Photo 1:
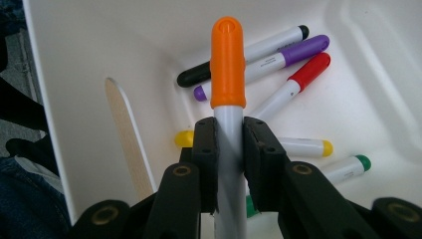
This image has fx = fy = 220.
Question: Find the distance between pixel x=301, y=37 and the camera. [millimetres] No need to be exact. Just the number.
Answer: 202

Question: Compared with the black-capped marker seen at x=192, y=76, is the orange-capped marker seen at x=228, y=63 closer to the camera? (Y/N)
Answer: Y

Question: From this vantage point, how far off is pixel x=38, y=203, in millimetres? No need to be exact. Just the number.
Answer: 248

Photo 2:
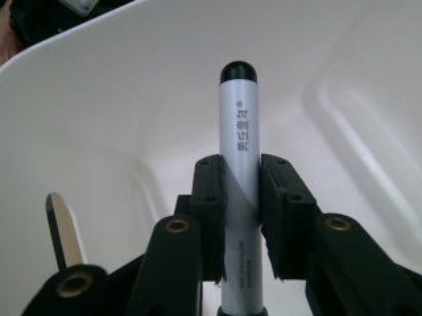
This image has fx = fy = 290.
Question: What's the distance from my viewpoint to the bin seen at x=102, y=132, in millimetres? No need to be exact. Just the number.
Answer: 187

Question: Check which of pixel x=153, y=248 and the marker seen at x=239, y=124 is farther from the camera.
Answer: marker seen at x=239, y=124

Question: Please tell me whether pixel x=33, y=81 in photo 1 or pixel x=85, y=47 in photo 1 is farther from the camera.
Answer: pixel x=33, y=81 in photo 1

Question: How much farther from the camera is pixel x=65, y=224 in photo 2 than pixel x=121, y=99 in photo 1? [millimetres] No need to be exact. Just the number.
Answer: 26

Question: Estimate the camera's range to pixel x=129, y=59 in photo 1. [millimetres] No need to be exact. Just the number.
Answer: 143

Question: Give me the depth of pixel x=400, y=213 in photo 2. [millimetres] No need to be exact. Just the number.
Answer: 214

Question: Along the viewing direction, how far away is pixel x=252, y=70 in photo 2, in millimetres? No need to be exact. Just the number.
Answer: 107

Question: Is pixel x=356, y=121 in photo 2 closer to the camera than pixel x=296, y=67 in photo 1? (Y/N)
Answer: N

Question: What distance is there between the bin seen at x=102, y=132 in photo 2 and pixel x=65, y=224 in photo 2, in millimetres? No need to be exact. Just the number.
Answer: 63

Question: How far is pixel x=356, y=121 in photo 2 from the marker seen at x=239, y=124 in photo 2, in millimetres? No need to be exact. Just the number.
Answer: 186

